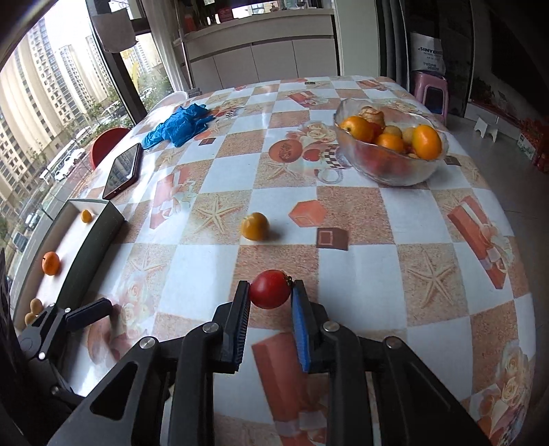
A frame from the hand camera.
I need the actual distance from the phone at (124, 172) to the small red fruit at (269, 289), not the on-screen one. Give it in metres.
About 0.354m
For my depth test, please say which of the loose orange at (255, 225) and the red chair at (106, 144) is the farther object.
The red chair
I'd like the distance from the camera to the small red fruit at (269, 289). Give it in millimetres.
About 109mm
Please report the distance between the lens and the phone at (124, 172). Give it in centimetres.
About 30.1cm
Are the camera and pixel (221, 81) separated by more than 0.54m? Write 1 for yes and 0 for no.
1
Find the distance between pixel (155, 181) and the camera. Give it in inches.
About 10.4in
